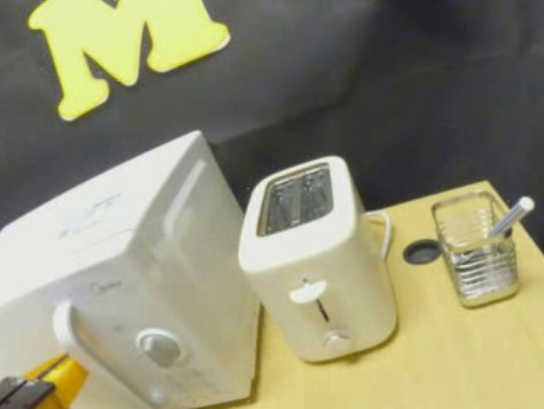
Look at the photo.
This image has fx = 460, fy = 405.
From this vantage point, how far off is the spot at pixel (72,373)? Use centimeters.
37.2
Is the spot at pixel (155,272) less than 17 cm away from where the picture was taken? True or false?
False
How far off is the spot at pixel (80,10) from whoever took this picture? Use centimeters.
73.8
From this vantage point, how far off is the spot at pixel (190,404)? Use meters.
0.467
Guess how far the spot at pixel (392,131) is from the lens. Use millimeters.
789
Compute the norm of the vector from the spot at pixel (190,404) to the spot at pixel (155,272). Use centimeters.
19.7
